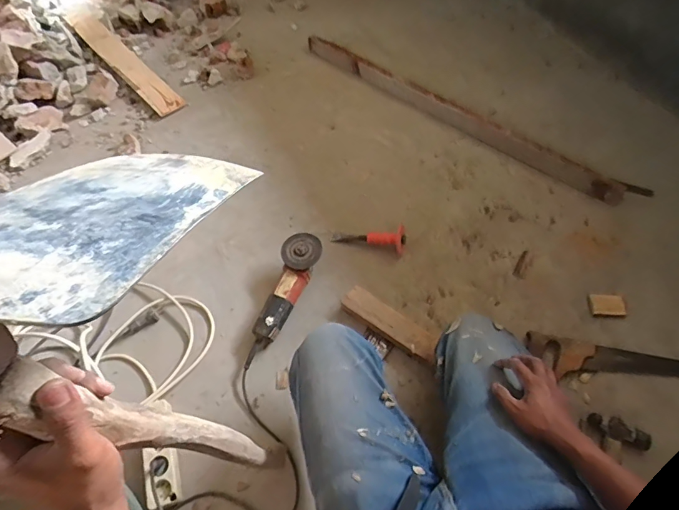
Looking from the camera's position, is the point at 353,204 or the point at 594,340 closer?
the point at 594,340

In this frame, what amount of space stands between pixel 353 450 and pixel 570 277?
0.76 metres

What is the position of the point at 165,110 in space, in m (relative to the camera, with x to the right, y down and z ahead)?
(-0.590, -0.492, 1.431)

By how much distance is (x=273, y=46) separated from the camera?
1577 millimetres

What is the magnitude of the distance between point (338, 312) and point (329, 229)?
0.26 meters

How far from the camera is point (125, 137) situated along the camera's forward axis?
135.8 centimetres

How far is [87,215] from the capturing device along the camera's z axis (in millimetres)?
279

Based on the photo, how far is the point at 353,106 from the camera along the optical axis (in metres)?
1.41

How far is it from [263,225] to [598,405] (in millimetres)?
911

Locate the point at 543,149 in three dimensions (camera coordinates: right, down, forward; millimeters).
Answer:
(571, -294, 1154)

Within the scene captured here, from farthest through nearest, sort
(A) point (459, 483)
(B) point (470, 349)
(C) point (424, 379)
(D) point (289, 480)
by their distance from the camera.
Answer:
1. (C) point (424, 379)
2. (D) point (289, 480)
3. (B) point (470, 349)
4. (A) point (459, 483)

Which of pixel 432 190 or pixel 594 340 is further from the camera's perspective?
pixel 432 190

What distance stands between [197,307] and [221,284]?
0.261ft

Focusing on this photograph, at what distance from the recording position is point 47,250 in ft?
0.81

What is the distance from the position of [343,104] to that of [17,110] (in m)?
1.08

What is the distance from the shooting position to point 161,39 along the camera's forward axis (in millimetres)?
1658

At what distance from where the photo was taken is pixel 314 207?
1.19 metres

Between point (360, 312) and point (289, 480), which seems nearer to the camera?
point (289, 480)

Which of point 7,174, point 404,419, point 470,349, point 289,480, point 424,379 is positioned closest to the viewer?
point 404,419

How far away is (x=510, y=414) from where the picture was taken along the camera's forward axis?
2.020ft

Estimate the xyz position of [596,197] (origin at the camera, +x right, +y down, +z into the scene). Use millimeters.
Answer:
(726, -163, 1161)

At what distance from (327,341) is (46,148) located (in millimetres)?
1231

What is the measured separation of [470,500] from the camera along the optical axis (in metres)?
0.51
